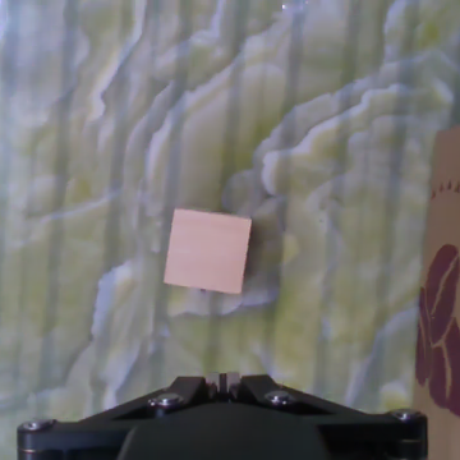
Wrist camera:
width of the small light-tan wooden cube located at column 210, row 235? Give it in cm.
5.0 cm
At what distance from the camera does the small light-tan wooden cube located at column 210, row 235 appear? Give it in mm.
367 mm
